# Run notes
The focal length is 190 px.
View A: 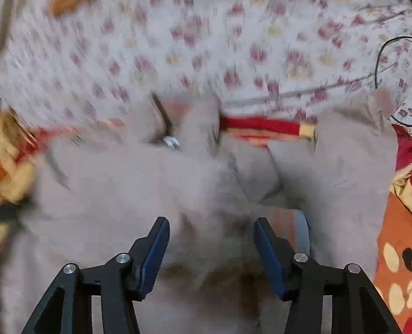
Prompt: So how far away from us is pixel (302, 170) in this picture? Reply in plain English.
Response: The image puts pixel (302, 170) at a depth of 175 millimeters.

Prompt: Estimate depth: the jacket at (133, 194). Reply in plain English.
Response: Relative to the camera, the jacket at (133, 194) sits at a depth of 203 millimeters.

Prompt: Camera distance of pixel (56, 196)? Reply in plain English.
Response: By my estimate, pixel (56, 196) is 206 millimeters from the camera.

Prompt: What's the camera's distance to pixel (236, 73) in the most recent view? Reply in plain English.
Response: Pixel (236, 73) in the most recent view lies at roughly 270 millimeters from the camera.

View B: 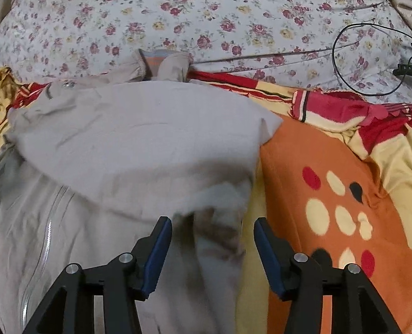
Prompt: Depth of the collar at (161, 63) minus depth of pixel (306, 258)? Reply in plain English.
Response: Measured from the camera, the collar at (161, 63) sits behind pixel (306, 258) by 201 millimeters.

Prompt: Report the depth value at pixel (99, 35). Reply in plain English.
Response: Pixel (99, 35) appears at a camera distance of 311 millimeters.

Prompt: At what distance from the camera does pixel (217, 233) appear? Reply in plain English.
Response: In this image, the depth of pixel (217, 233) is roughly 132 millimeters.

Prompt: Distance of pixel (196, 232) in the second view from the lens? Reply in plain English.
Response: The estimated depth of pixel (196, 232) in the second view from the camera is 138 millimeters.

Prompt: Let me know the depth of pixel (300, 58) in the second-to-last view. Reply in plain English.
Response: Pixel (300, 58) in the second-to-last view appears at a camera distance of 243 millimeters.

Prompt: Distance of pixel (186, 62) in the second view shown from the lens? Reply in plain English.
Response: Pixel (186, 62) in the second view shown appears at a camera distance of 277 millimeters.

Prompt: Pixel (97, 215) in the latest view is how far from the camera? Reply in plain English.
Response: The depth of pixel (97, 215) in the latest view is 151 millimeters.

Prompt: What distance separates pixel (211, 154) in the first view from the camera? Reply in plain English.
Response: The camera sees pixel (211, 154) in the first view at a depth of 224 millimeters.

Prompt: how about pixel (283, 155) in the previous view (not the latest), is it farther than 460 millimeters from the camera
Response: no

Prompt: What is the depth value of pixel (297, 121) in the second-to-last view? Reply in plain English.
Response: The camera's distance to pixel (297, 121) in the second-to-last view comes out to 282 millimeters.

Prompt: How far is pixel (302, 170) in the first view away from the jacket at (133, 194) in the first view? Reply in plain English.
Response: Measured point to point, pixel (302, 170) in the first view and the jacket at (133, 194) in the first view are 183 millimeters apart.

